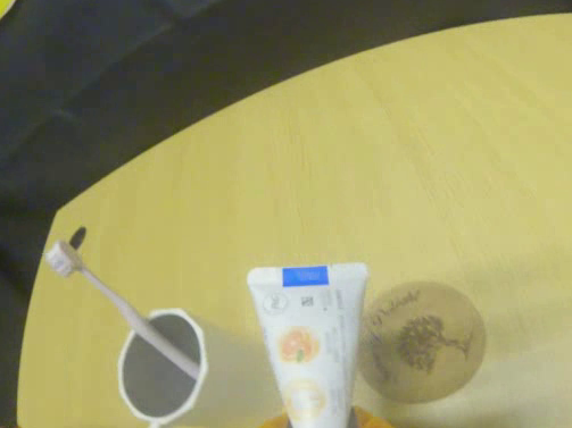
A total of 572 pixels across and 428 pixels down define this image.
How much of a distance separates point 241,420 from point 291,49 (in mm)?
533

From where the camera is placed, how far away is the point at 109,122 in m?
0.574

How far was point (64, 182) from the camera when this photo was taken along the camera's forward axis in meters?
0.658

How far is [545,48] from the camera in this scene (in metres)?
0.368

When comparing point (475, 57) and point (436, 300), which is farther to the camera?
point (475, 57)

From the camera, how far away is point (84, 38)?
1.431 feet

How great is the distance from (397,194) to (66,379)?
475 mm

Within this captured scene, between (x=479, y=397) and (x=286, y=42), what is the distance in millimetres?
542

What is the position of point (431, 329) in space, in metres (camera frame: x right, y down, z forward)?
(0.101, 0.090, 0.228)

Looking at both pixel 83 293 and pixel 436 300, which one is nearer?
pixel 436 300

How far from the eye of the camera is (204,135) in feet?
1.841

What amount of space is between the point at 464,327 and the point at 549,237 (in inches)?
4.27

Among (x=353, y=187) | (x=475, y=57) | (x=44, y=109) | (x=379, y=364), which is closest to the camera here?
(x=379, y=364)

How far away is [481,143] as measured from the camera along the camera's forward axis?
0.316 m

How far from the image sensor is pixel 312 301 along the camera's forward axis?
0.111 metres

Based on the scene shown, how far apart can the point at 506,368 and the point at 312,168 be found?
0.959 feet

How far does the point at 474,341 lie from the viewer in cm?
20.9

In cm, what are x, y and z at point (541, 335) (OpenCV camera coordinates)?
(17.4, 8.7, 19.1)

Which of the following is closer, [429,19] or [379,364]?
[379,364]

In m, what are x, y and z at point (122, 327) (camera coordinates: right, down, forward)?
(-0.194, 0.141, 0.377)

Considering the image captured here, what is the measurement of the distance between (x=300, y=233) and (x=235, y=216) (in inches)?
3.63

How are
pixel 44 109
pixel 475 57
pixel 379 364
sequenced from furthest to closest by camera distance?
pixel 44 109 → pixel 475 57 → pixel 379 364

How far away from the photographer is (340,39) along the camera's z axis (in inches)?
19.40
